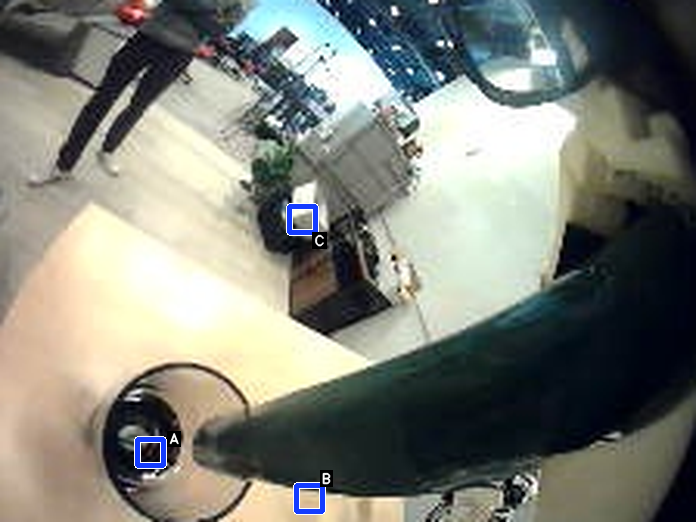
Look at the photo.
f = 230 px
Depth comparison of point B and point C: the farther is point C.
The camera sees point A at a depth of 0.14 m.
